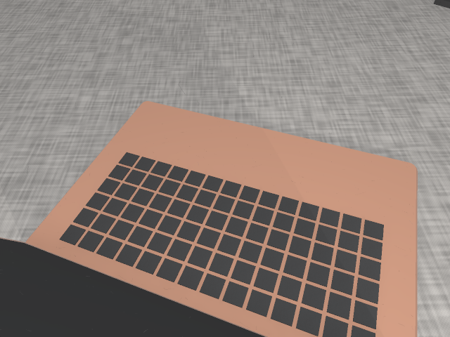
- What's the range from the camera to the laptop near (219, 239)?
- roughly 11.4 inches
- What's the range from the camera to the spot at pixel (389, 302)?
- roughly 10.0 inches
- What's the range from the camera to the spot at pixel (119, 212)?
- roughly 12.2 inches
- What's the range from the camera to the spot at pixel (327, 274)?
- roughly 10.5 inches
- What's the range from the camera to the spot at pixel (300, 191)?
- roughly 12.7 inches
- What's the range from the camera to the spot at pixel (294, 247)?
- roughly 11.2 inches
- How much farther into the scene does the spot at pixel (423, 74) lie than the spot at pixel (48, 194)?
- roughly 5.0 inches
